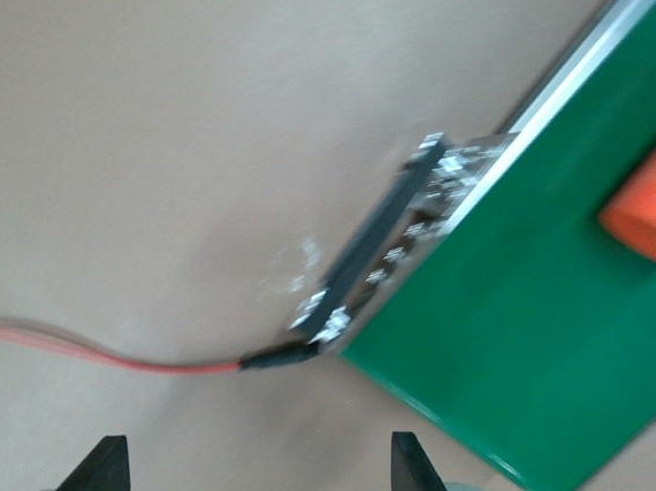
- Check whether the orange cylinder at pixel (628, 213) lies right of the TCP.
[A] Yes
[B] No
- A
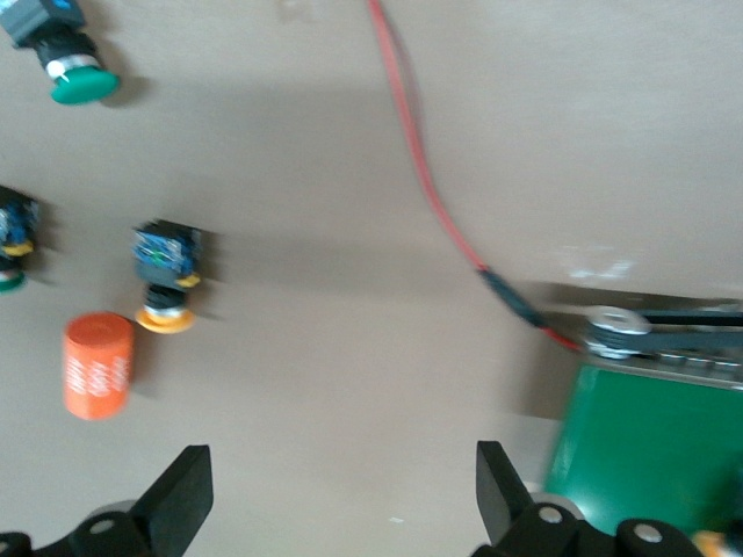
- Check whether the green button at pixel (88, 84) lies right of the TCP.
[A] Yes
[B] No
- B
